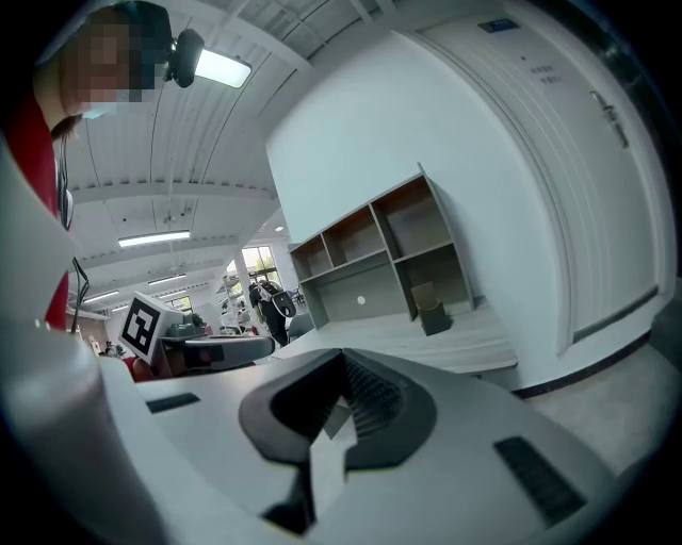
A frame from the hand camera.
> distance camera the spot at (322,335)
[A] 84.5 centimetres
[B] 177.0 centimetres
[A] 84.5 centimetres
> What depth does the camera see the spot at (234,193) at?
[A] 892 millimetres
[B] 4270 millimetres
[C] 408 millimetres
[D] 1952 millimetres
[D] 1952 millimetres
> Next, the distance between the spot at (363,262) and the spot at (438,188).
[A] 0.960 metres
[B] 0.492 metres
[B] 0.492 metres
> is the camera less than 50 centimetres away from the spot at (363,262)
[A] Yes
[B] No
[B] No
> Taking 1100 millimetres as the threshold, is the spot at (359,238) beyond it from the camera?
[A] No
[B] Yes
[A] No
